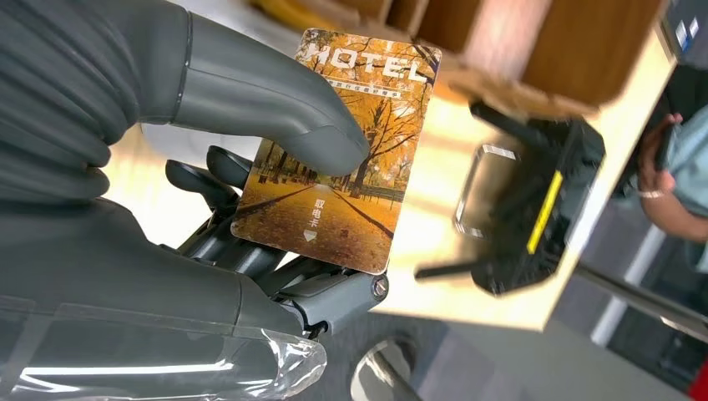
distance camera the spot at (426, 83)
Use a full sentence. Judging by eye, the spot at (426, 83) is 14.4 centimetres from the camera.
